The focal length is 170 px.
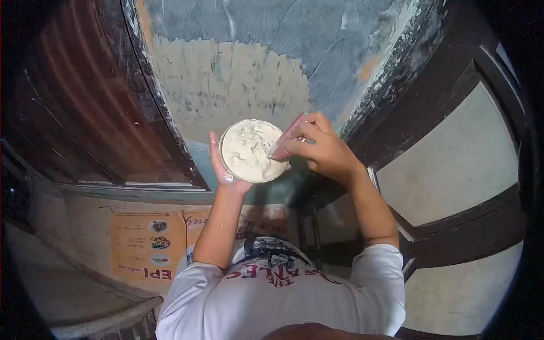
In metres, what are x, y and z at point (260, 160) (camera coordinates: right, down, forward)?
(-0.010, -0.027, 0.357)

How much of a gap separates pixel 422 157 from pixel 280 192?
114.4 cm

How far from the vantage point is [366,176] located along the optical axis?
0.926 feet

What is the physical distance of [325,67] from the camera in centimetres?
34.7

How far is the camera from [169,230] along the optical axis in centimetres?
134.6

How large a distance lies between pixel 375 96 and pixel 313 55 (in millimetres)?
205

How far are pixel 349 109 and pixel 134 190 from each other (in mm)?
1449

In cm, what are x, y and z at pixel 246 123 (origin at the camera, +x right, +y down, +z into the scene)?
(-4.3, -11.2, 38.3)

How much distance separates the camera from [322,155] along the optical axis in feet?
0.844

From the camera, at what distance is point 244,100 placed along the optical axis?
44.6 cm

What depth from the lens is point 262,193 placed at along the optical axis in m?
1.434

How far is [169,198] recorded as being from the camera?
117.5 cm

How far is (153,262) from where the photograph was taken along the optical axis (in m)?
1.206

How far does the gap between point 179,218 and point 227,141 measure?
1306mm

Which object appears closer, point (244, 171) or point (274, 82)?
point (244, 171)

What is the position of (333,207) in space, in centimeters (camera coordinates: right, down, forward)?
(34.7, 17.5, 83.7)

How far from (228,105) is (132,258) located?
5.535 ft

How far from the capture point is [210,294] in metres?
0.235

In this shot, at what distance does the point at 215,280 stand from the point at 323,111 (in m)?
0.537
